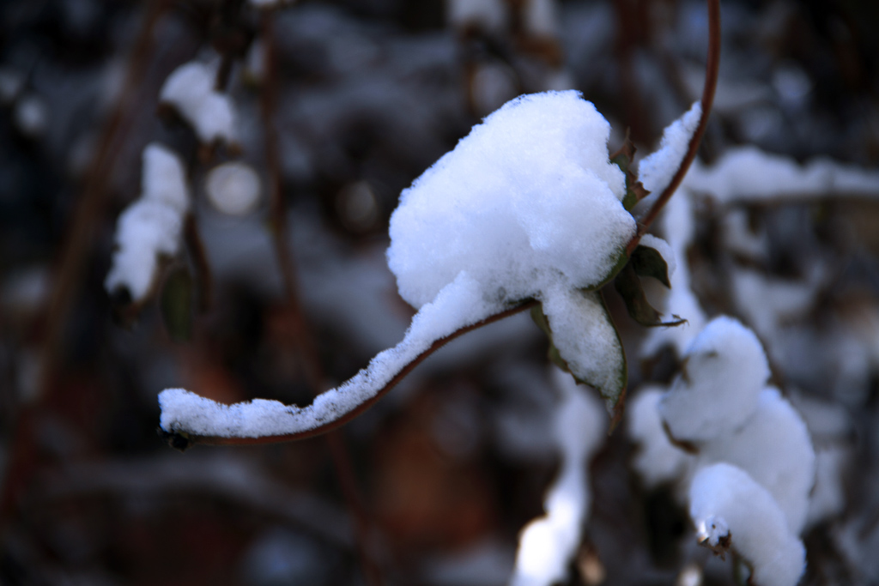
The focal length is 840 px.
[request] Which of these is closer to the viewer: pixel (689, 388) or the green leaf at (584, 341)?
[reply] The nearer one is the green leaf at (584, 341).
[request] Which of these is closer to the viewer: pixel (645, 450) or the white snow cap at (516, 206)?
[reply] The nearer one is the white snow cap at (516, 206).
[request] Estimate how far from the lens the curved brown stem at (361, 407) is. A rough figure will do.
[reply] Roughly 19 centimeters.
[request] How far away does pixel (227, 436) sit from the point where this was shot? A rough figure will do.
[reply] 19 centimeters or so.
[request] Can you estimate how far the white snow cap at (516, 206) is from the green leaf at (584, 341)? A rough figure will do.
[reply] Around 4 centimeters.
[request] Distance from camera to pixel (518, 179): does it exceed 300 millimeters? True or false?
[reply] false
